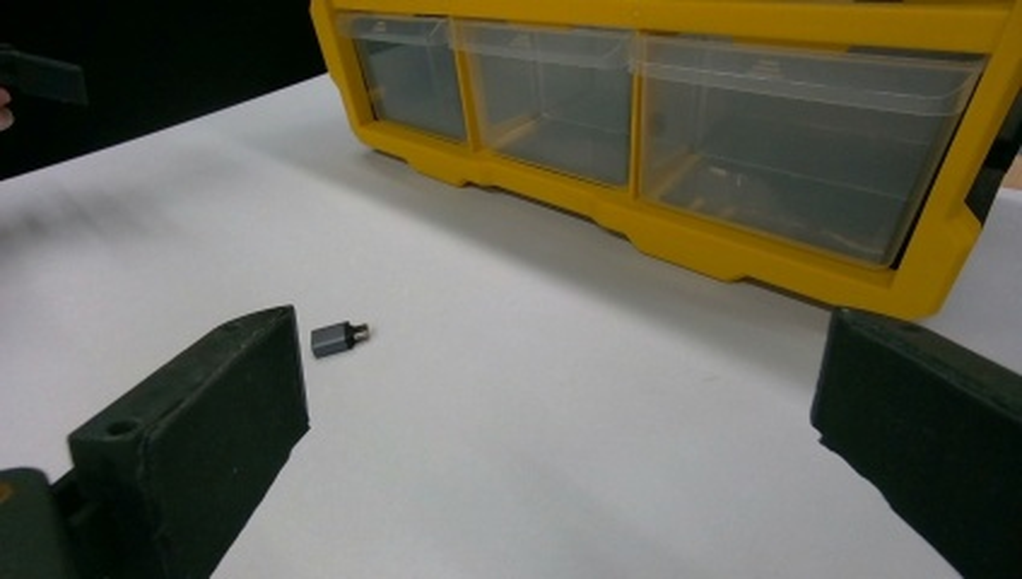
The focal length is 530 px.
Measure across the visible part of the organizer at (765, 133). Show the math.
Actual size ≈ 31.4 cm
Edge pixels: (408, 159), (996, 159)
Size in pixels = 996 − 408 = 588 px
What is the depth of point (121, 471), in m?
0.056
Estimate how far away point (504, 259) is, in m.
0.287
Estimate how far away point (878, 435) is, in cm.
7.2
